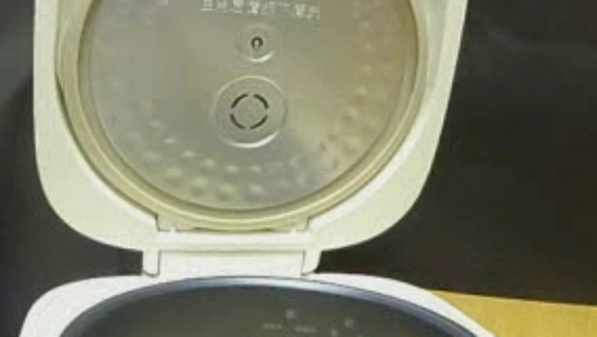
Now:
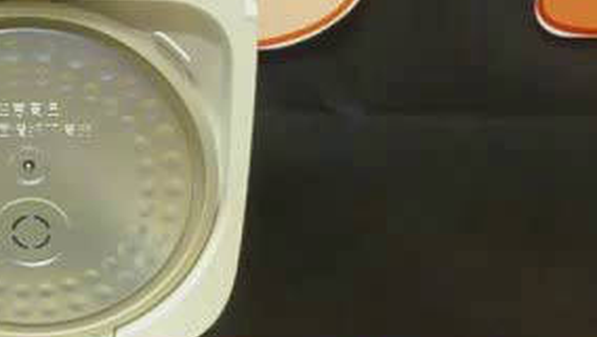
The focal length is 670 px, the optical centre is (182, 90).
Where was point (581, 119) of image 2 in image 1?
out of view
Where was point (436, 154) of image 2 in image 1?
[576, 88]
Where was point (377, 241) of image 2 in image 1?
[512, 170]
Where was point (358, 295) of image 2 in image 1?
[493, 220]
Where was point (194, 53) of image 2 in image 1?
out of view
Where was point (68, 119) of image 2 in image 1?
out of view
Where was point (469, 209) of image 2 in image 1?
out of view
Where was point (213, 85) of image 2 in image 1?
out of view
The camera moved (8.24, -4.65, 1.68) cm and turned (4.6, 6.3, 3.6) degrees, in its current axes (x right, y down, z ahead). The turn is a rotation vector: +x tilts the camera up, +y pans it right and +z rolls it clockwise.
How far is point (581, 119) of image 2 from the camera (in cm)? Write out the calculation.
Match in image 1: out of view, so can't triangulate
Estimated depth: about 54.3 cm
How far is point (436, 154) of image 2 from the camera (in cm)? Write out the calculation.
Match in image 1: (576, 88)
Lens distortion: too large to triangulate
Estimated depth: about 60.6 cm
